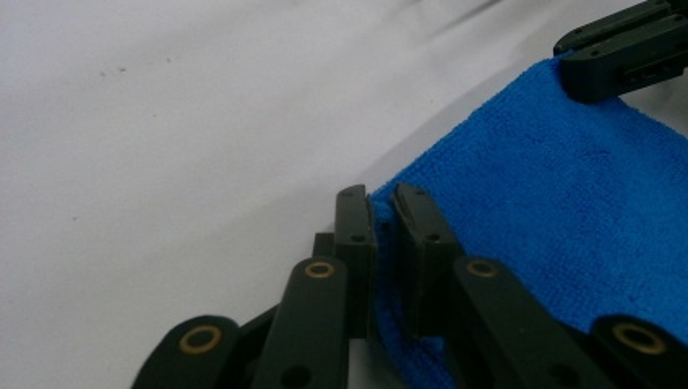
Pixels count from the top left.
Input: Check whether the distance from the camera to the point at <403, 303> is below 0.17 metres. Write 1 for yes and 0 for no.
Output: 1
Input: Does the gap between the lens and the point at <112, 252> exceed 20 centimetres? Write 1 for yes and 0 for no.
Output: 0
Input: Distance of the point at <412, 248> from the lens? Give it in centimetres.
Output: That's 7.7 centimetres.
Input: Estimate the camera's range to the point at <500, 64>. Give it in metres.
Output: I'd say 0.163 metres.
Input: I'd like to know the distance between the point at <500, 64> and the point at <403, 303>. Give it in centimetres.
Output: Around 13.2 centimetres.
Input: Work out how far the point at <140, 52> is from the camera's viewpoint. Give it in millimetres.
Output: The depth is 125 millimetres.
